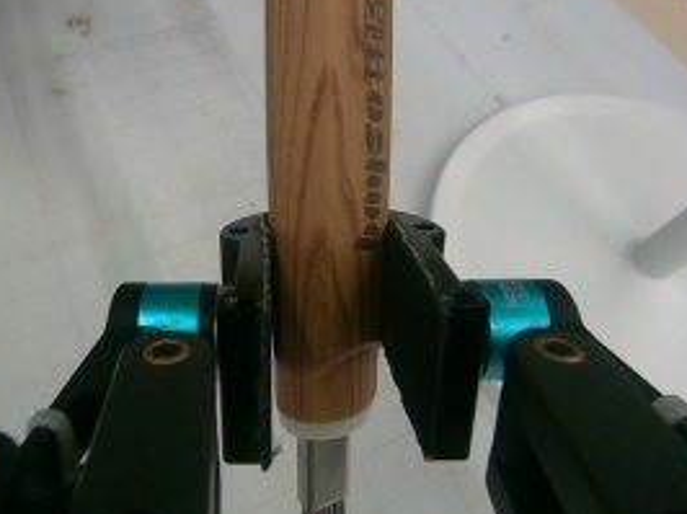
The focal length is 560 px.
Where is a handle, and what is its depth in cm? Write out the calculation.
Location: (324, 189)
Opposite edges: (269, 178), (388, 178)
Apparent size = 388 - 269 = 119 px
True size ≈ 2.0 cm
Depth = focal length · true size / apparent size = 560 · 2.0 / 119 = 9.4 cm
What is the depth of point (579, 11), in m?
0.364
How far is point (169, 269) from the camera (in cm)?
25.7
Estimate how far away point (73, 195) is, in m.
0.275
